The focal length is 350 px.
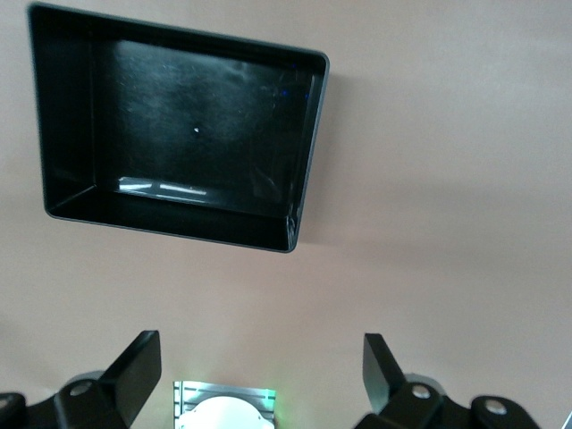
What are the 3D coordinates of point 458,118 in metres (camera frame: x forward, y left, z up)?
(0.472, -0.233, 0.134)

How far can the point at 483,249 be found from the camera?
1.754 feet

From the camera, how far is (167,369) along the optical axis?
624 millimetres

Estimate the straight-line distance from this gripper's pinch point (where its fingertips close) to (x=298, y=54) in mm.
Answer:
313

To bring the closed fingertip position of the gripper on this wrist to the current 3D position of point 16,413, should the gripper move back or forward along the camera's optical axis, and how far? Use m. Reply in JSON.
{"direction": "back", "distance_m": 0.067}

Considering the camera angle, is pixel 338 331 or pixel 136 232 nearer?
pixel 136 232

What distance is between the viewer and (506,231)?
1.720 feet

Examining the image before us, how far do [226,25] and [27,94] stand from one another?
0.293m

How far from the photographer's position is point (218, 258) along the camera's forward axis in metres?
0.548

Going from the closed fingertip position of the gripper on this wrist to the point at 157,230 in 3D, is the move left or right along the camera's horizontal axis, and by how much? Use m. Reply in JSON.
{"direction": "left", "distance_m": 0.150}

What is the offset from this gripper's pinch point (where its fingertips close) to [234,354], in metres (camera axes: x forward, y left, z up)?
(0.444, 0.084, -0.185)

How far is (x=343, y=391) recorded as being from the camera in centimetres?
63.2

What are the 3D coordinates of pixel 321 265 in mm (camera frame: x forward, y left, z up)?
(549, -52, -79)

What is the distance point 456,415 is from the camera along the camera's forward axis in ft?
0.330

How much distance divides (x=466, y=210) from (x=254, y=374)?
456 mm

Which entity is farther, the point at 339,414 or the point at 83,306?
the point at 339,414

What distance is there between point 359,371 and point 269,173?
391mm

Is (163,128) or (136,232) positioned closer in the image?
(163,128)

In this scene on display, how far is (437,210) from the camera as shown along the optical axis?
1.691ft

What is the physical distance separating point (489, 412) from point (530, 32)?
1.683ft

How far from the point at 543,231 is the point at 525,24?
0.964ft

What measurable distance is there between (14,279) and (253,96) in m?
0.495

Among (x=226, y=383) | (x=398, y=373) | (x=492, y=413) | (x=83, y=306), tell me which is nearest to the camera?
(x=492, y=413)

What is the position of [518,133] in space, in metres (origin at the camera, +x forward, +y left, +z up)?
(0.476, -0.321, 0.114)

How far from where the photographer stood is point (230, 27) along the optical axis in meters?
0.440

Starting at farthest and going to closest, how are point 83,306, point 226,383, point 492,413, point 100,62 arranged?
point 226,383 > point 83,306 > point 100,62 > point 492,413

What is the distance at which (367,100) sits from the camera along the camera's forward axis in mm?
467
